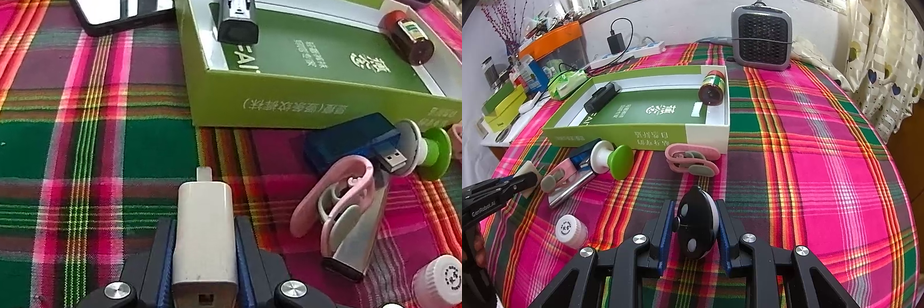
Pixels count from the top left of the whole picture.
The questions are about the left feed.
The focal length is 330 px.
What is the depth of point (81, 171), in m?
0.150
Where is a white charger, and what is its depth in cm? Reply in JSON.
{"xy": [204, 248], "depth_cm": 9.8}
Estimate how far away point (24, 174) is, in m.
0.144
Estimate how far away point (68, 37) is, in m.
0.215
